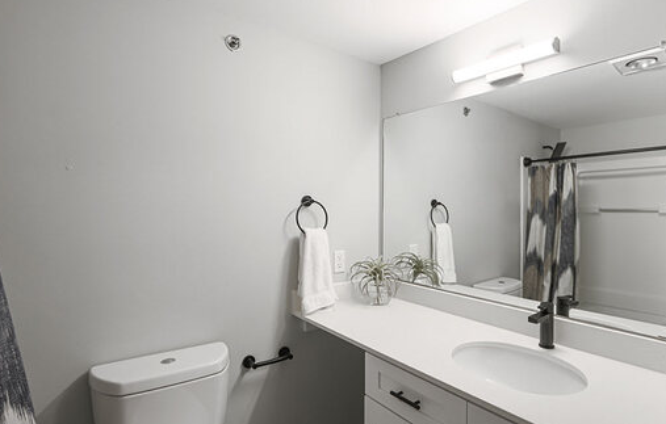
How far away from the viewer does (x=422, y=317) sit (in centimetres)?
177

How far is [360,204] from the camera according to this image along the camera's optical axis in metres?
2.18

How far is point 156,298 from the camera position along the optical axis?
1.61 m

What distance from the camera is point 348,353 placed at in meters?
2.15

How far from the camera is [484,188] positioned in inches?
67.4

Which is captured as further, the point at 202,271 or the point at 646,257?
the point at 202,271

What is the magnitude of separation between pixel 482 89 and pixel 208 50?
1.27m

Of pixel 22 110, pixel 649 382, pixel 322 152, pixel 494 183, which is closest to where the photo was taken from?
pixel 649 382

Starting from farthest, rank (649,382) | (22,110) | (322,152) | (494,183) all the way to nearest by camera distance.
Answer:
(322,152), (494,183), (22,110), (649,382)

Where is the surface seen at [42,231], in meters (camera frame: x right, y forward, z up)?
(-1.01, 1.41, -0.07)

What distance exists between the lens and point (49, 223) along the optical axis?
142cm

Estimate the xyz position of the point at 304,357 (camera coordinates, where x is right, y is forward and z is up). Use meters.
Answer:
(-0.14, 1.99, -0.77)

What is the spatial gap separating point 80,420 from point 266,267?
0.88 m

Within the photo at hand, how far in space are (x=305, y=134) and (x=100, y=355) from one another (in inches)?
50.9

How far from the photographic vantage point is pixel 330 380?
2.08 meters

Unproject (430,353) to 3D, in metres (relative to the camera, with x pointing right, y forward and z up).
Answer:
(0.36, 1.32, -0.51)

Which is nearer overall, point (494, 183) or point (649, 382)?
point (649, 382)

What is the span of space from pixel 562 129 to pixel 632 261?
570 mm

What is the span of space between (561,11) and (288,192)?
1434mm

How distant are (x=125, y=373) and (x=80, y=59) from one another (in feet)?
3.80

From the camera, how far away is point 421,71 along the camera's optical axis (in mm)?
2017

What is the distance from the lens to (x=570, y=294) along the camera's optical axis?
1.38 metres
